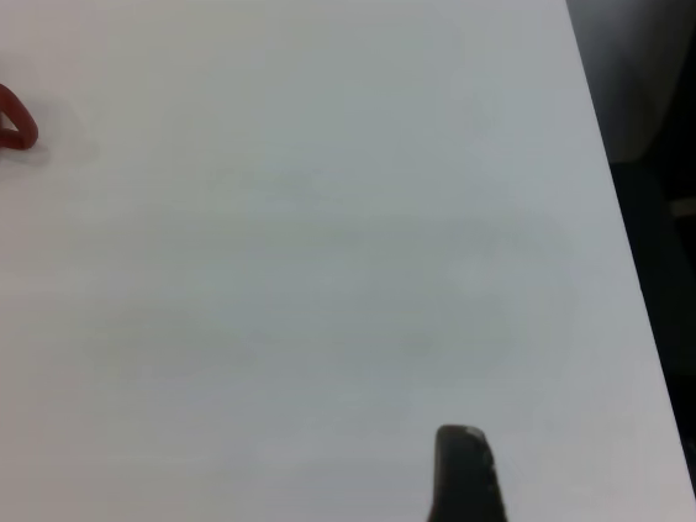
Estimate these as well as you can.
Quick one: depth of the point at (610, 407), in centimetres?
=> 49.3 centimetres from the camera.
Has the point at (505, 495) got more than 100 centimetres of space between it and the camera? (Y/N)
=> N
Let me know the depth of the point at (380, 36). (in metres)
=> It's about 0.653 metres away.
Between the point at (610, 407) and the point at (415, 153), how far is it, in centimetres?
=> About 23.7 centimetres.
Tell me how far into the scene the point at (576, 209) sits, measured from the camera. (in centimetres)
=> Estimated at 57.0 centimetres.
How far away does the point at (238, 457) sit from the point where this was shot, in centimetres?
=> That's 46.8 centimetres.
